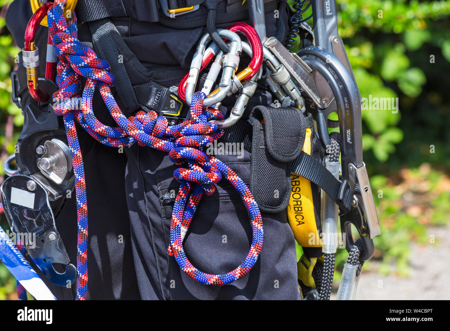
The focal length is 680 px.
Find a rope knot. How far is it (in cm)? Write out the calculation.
Pixel: (195, 146)
Endpoints: (198, 91), (205, 193)
Size in the image = sqrt((205 - 198)^2 + (193 - 91)^2) = 102 px
True size: about 12.4 cm
Depth = focal length * true size / size in the image = 680 * 12.4 / 102 = 82.7 cm
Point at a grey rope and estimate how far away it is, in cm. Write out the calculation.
Pixel: (329, 257)
Endpoints: (325, 299), (334, 132)
Size in the image = sqrt((334 - 325)^2 + (299 - 132)^2) = 167 px
True size: about 23.2 cm
Depth = focal length * true size / size in the image = 680 * 23.2 / 167 = 94.5 cm
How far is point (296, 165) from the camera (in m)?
0.882
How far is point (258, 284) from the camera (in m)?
0.863
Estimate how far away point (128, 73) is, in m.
0.873
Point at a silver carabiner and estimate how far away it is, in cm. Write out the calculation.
Pixel: (241, 98)
Endpoints: (228, 127), (251, 47)
Size in the image = sqrt((251 - 228)^2 + (127 - 47)^2) = 83 px
True size: about 10.4 cm
Depth = focal length * true size / size in the image = 680 * 10.4 / 83 = 85.2 cm
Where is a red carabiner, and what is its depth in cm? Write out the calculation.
Pixel: (243, 73)
Endpoints: (178, 92), (260, 40)
Size in the image = sqrt((260 - 178)^2 + (92 - 40)^2) = 97 px
True size: about 12.2 cm
Depth = focal length * true size / size in the image = 680 * 12.2 / 97 = 85.5 cm
